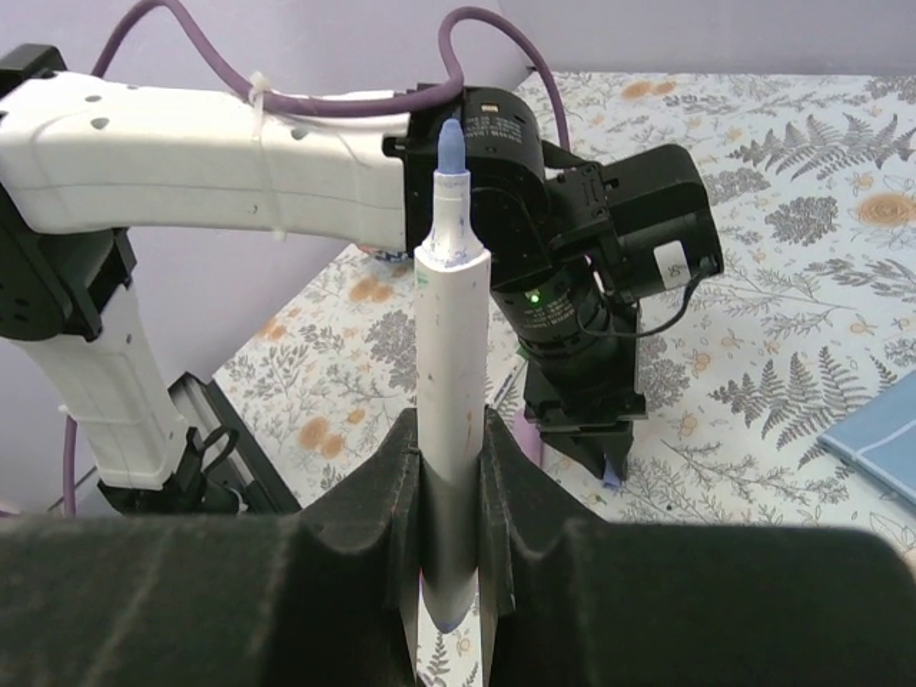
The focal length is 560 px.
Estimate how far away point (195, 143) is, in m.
0.241
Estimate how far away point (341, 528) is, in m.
0.073
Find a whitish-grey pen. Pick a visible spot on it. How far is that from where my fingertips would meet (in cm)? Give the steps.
Where the fingertips would meet: at (453, 422), depth ≈ 14.9 cm
Whitish-grey pen: at (451, 329), depth ≈ 9.3 cm
Forward = object depth − fingertip depth = 9.3 − 14.9 = -5.6 cm
Right of the fingertips ≈ 0.0 cm
Down from the fingertips ≈ -2.2 cm
Distance = √(forward² + right² + down²) = √((-5.6)² + 0.0² + (-2.2)²) = 6.0 cm
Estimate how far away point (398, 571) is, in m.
0.069
